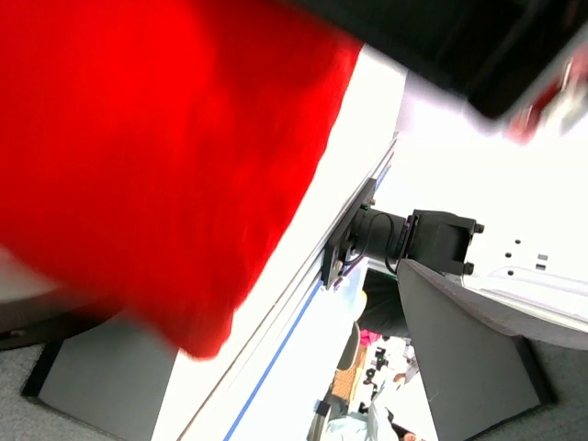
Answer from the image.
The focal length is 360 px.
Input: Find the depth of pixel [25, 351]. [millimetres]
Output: Pixel [25, 351] sits 63 mm from the camera.
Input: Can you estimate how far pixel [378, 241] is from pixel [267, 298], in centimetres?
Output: The distance of pixel [267, 298] from pixel [378, 241] is about 21.7 cm.
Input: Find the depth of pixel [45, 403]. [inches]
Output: The estimated depth of pixel [45, 403] from the camera is 2.6 in.
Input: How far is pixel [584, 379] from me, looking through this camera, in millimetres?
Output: Pixel [584, 379] has a depth from the camera of 53 mm.
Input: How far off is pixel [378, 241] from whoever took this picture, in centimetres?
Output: Pixel [378, 241] sits 44.1 cm from the camera.
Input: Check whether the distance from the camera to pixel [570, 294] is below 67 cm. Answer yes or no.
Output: yes
